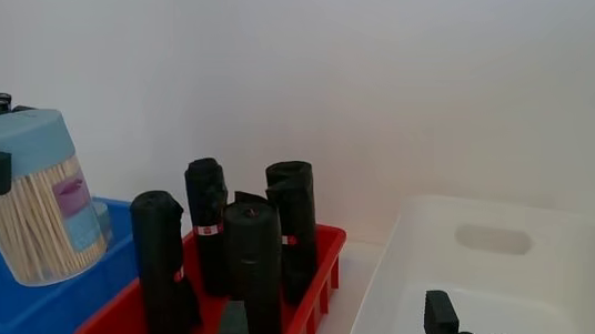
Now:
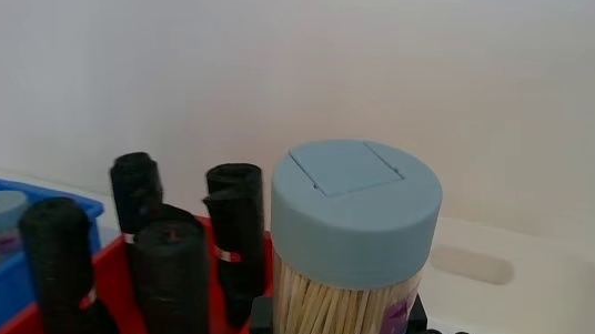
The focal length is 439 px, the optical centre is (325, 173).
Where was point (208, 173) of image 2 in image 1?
[266, 170]
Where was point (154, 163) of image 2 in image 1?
[220, 167]
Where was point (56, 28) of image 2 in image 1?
[120, 64]
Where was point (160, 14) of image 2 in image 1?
[211, 46]
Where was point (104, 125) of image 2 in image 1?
[161, 146]
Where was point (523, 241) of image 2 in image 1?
[537, 214]
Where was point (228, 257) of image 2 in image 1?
[285, 241]
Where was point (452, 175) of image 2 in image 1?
[471, 166]
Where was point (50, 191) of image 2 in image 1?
[123, 202]
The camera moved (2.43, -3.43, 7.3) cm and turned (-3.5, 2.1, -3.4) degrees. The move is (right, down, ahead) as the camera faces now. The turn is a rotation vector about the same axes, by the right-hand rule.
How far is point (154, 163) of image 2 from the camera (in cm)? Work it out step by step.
Match in image 1: (220, 167)
Lens distortion: small
With the camera's turn undone = (220, 167) rotated by (3.5, -2.1, 3.4) degrees = (204, 133)
Disparity in x = 204 - 154 = 50 px
Pixels from centre = 204 - 325 = -121 px
Depth = (focal length * move right - pixels from centre * move ahead) / disparity = (439 * 2.43 - (-121) * 7.3) / 50 = (1066.77 - (-883.3)) / 50 = 1950.07 / 50 = 39.0 cm
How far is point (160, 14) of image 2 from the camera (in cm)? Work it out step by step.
Match in image 1: (211, 46)
Lens distortion: small
With the camera's turn undone = (211, 46) rotated by (3.5, -2.1, 3.4) degrees = (200, 8)
Disparity in x = 200 - 160 = 40 px
Pixels from centre = 200 - 325 = -125 px
Depth = (focal length * move right - pixels from centre * move ahead) / disparity = (439 * 2.43 - (-125) * 7.3) / 40 = (1066.77 - (-912.5)) / 40 = 1979.27 / 40 = 49.5 cm
